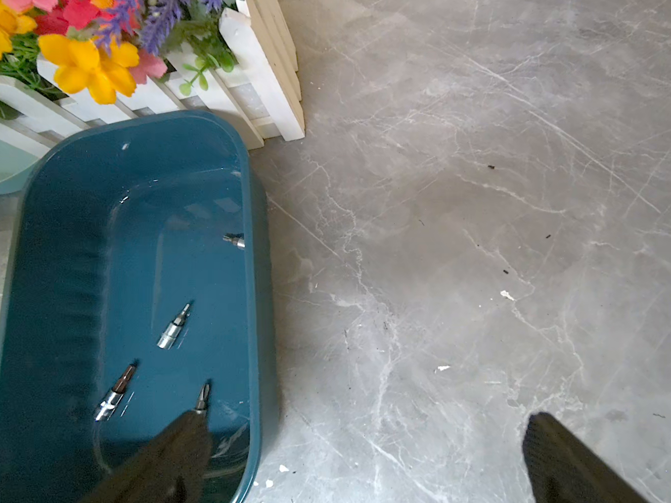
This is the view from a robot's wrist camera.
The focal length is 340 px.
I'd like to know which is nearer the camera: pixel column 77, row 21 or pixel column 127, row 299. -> pixel column 77, row 21
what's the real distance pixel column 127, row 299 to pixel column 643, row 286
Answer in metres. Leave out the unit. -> 0.393
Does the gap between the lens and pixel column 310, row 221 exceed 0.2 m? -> Yes
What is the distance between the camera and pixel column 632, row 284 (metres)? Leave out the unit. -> 0.231
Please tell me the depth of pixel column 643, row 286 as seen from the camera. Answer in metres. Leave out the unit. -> 0.229
